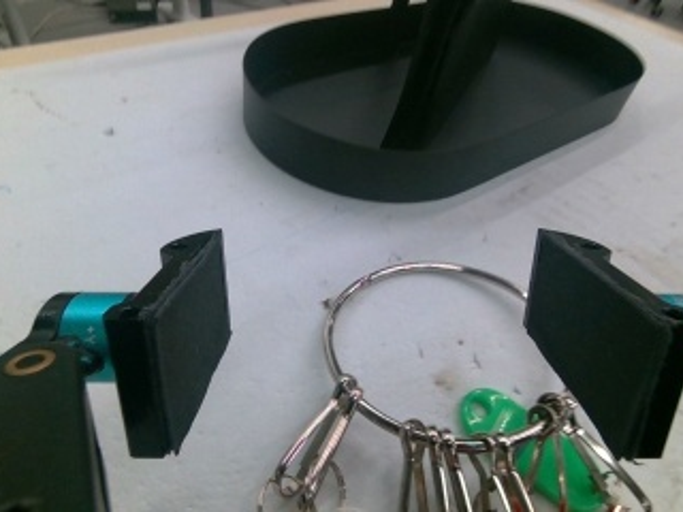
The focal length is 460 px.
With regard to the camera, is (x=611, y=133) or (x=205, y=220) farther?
(x=611, y=133)

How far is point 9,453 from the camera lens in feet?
0.165

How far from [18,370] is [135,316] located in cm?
1.7

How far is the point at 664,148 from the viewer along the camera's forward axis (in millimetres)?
300

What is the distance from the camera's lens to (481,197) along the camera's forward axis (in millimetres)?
240

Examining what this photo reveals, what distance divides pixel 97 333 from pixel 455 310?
139mm

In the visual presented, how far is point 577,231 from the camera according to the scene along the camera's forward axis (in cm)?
23.0

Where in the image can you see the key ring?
(430, 353)

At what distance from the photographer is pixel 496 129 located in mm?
292

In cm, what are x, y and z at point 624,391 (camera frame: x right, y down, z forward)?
(4.6, 2.2, 7.6)

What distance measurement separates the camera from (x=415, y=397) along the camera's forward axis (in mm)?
157

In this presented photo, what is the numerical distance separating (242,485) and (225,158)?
0.159 meters

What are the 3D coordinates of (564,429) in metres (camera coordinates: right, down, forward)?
(0.066, 0.052, 0.137)

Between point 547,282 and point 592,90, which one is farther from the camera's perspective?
point 592,90

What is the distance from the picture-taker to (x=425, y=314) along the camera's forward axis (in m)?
0.182

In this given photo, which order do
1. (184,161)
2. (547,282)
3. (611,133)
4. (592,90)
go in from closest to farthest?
1. (547,282)
2. (184,161)
3. (611,133)
4. (592,90)

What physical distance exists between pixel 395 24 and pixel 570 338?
0.300 metres

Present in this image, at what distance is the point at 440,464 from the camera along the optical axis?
0.124 meters
